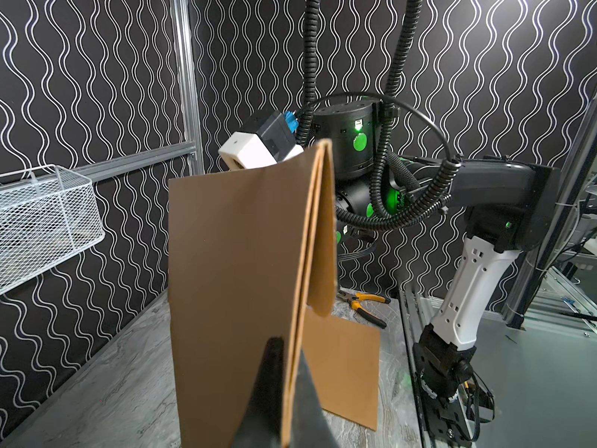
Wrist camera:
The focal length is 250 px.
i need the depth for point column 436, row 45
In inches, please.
Around 22.2 in.

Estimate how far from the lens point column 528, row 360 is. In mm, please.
Around 646 mm.

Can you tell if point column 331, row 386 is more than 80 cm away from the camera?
No.

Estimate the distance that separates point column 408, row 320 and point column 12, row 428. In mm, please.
Around 896 mm.

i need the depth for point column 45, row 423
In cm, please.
Around 46.0 cm.

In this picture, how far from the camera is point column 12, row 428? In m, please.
Around 0.462 m.

